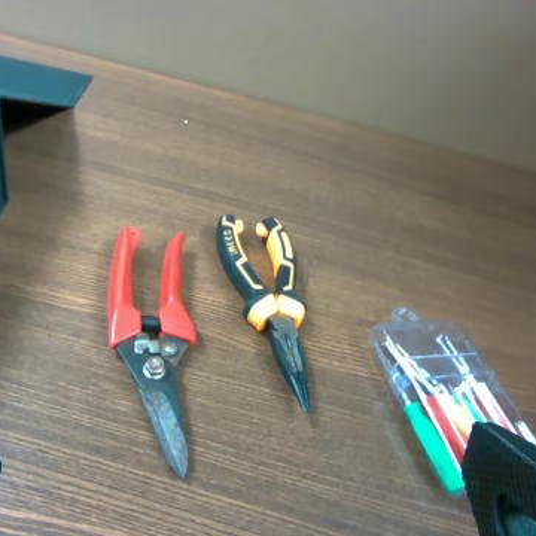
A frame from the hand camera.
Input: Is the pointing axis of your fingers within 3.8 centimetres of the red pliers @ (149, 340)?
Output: No
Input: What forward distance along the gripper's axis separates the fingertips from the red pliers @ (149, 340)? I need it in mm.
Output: The forward offset of the red pliers @ (149, 340) from the gripper's fingertips along the approach axis is 162 millimetres.
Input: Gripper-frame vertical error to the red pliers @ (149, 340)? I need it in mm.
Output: For the arm to point straight at the red pliers @ (149, 340), its up/down shift in the end effector's frame is 82 millimetres down.
